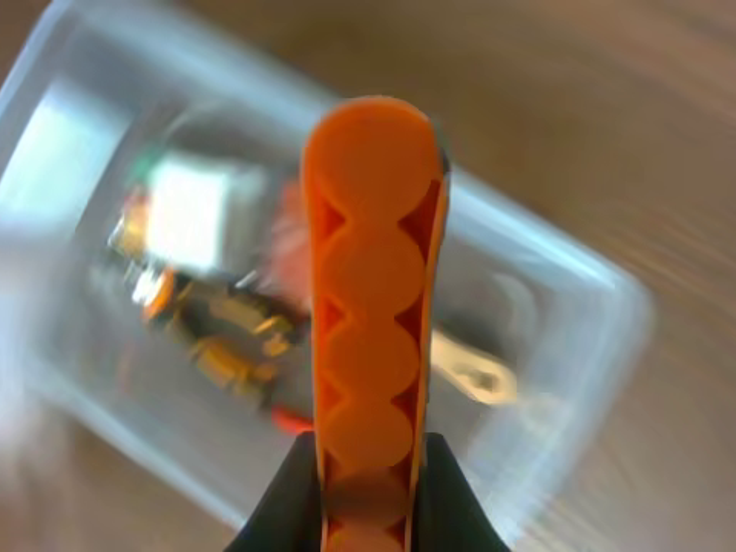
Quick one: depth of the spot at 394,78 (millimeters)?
320
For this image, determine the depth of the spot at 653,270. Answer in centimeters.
28.9
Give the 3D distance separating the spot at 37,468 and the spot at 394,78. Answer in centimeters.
37.9
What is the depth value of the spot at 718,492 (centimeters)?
28.1
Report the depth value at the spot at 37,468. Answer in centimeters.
36.4
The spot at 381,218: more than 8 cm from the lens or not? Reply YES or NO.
NO
